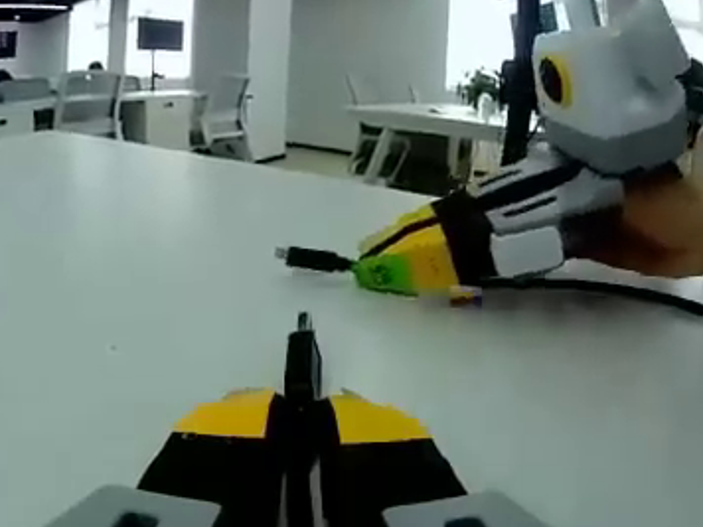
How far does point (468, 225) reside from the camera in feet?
0.620

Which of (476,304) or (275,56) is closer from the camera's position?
(476,304)

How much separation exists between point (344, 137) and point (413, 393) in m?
4.931

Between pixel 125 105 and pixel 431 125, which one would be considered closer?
pixel 431 125

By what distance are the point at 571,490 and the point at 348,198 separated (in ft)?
1.030

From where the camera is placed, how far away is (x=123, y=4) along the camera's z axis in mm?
4465

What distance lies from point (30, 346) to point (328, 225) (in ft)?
0.715

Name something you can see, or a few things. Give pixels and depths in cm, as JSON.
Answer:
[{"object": "white table", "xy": [24, 281], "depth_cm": 17.6}, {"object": "black plug", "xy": [303, 352], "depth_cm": 13.5}]

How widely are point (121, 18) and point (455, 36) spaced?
15.228ft

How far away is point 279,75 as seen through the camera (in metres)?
3.926

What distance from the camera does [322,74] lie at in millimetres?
4656

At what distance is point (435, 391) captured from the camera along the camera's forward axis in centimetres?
15.2

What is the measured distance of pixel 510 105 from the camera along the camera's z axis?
1.701 ft

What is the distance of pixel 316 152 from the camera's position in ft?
15.657

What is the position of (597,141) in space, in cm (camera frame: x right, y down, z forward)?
(11.2, -4.8, 15.7)

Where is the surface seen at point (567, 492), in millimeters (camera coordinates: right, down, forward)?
(70, 75, 104)

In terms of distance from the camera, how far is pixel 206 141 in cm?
280.3

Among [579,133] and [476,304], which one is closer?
[579,133]
